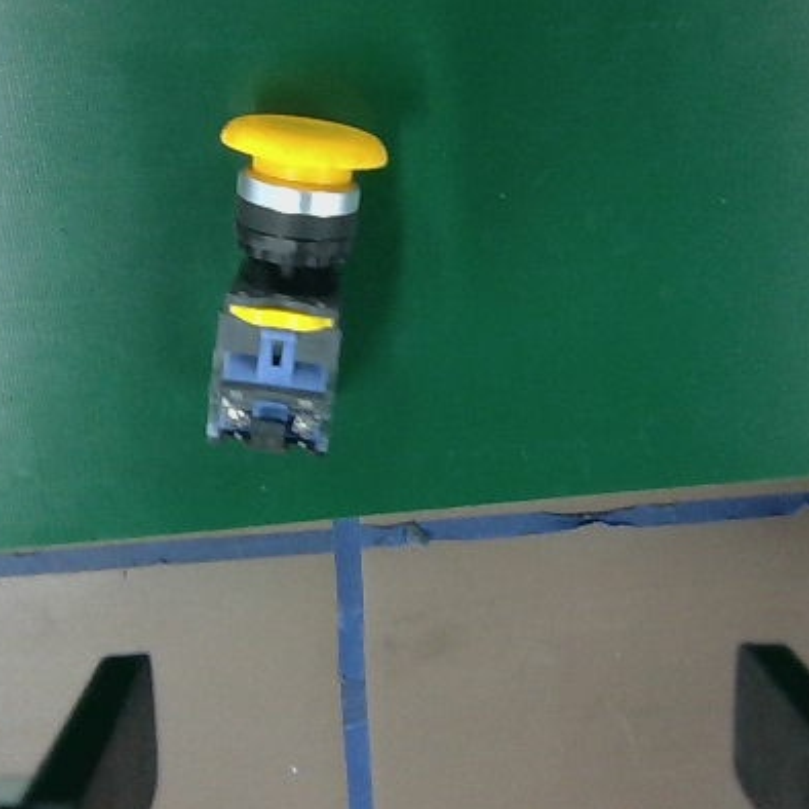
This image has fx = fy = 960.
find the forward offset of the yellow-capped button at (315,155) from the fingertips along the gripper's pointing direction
Around 7.4 centimetres
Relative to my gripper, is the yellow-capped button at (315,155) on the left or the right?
Left
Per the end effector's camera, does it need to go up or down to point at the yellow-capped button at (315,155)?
Up
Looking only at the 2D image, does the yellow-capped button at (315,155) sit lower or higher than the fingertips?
Higher
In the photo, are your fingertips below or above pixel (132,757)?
Above
